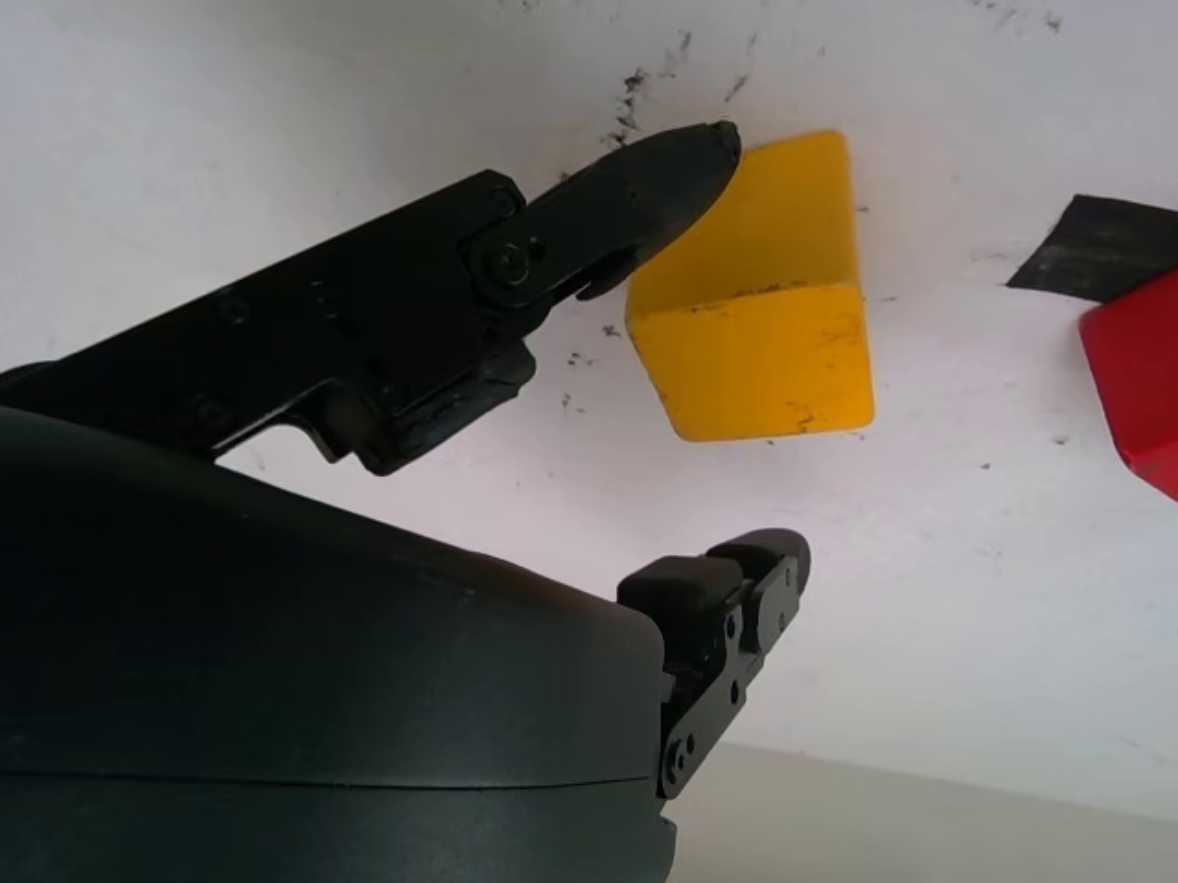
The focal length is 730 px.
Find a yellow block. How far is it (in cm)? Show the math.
Pixel: (755, 313)
Edges: (626, 303), (859, 278)
Apparent size = √((859 − 626)² + (303 − 278)²) = 234 px
Real size ≈ 4.5 cm
Distance from the camera = focal length × real size ÷ apparent size = 730 × 4.5 ÷ 234 = 14.0 cm
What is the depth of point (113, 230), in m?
0.216
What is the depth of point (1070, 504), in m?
0.264
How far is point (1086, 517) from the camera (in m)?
0.270
